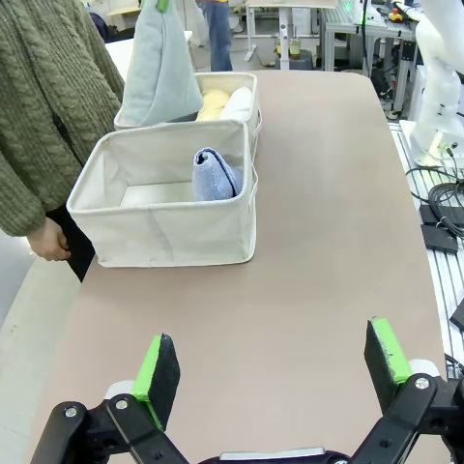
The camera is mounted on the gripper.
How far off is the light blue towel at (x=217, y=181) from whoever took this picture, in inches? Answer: 19.2 inches
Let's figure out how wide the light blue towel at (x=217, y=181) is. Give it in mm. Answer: 66 millimeters
